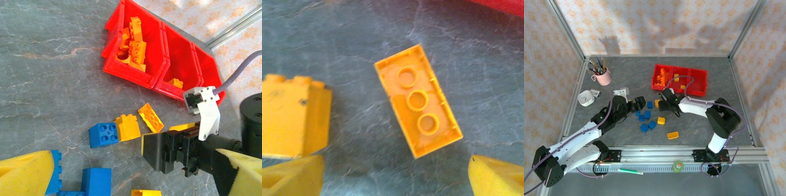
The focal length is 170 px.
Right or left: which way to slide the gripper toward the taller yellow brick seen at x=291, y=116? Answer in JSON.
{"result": "left"}
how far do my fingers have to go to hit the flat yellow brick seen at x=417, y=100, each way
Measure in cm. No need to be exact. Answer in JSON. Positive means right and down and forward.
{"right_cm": 1, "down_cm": -2, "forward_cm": 3}
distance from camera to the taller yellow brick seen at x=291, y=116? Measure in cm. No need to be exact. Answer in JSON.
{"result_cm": 9}
